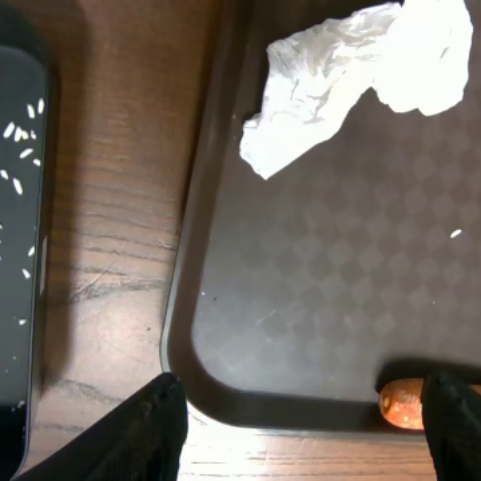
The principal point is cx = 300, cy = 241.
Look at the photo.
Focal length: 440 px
Operator: how far is the white tissue from the camera along each axis (x right, y down, z forward)? give three numbers in centimeters.
Robot: (3.9, -7.8, 17.8)
